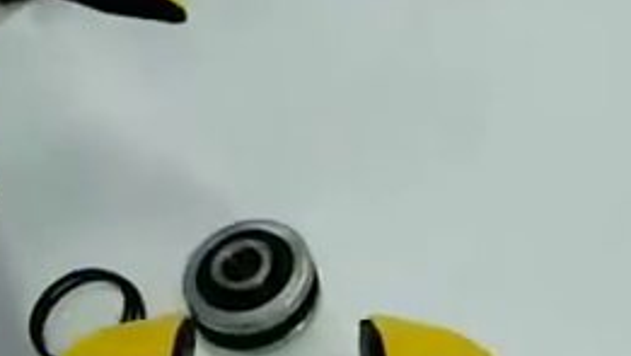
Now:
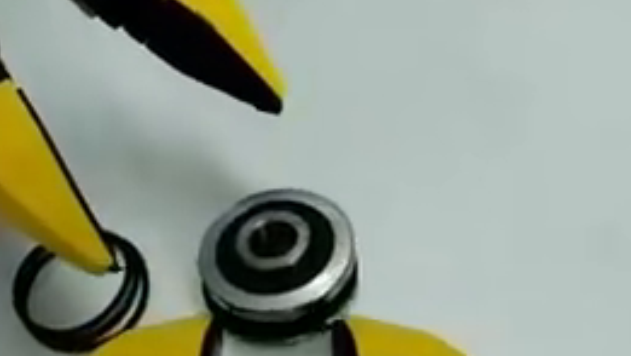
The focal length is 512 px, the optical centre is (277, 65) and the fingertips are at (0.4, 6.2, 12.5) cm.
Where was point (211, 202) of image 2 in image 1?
[192, 236]
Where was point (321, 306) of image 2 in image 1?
[285, 318]
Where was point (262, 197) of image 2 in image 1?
[232, 229]
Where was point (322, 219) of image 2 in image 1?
[283, 243]
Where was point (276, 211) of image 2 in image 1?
[244, 240]
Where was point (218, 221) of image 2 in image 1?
[196, 252]
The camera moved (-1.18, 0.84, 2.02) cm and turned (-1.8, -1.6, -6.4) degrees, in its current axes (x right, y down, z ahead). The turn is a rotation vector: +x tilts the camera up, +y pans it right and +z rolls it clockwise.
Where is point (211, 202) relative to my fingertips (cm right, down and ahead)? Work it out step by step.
Same point in image 1: (192, 236)
Lens distortion: too large to triangulate
Estimated depth ≈ 16.9 cm
Right of the camera = (x - centre x) × depth / focal length = (211 - 277) × 16.9 / 512 = -2.2 cm
Down from the camera = (y - centre y) × depth / focal length = (202 - 65) × 16.9 / 512 = 4.5 cm
Offset = (right, down, depth) - fingertips = (-2.2, 4.5, 16.9) - (0.4, 6.2, 12.5) = (-2.6, -1.7, 4.4) cm
Between the fingers? no
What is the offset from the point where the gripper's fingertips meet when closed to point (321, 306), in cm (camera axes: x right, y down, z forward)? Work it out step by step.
Same point in image 1: (285, 318)
Lens distortion: too large to triangulate
Estimated depth ≈ 11.5 cm
Right of the camera ≈ 1.1 cm
Down from the camera ≈ 5.9 cm
Offset = (right, down, depth) - fingertips = (1.1, 5.9, 11.5) - (0.4, 6.2, 12.5) = (0.7, -0.3, -1.0) cm
Between the fingers? yes
